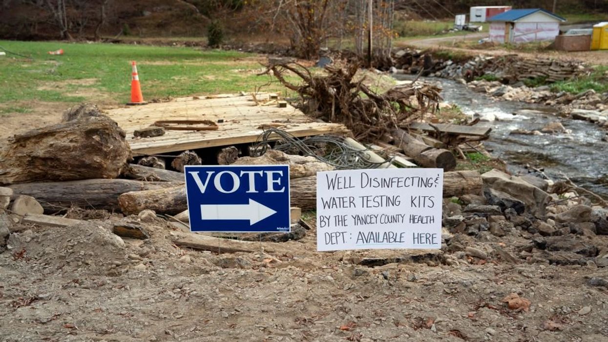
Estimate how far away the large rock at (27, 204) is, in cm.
572.3
